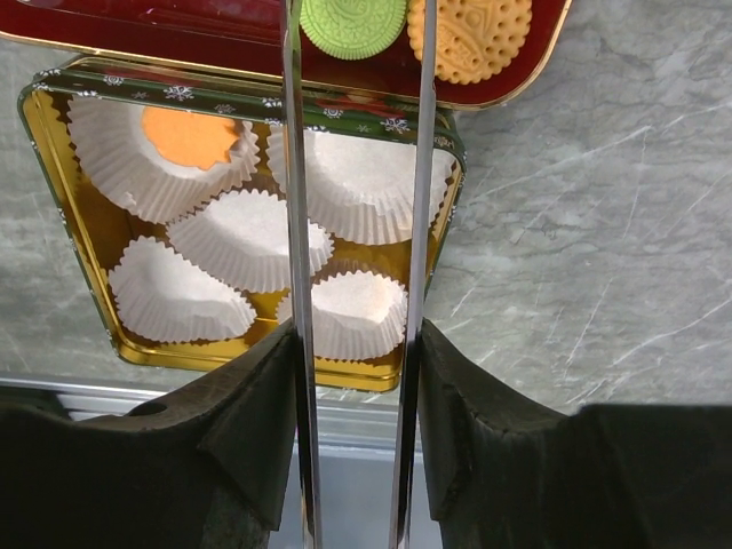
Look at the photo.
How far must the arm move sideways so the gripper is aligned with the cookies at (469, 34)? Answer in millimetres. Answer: 42mm to the right
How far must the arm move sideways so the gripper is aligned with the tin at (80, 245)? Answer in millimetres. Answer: 134mm to the left
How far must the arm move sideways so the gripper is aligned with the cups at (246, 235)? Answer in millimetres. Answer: 69mm to the left
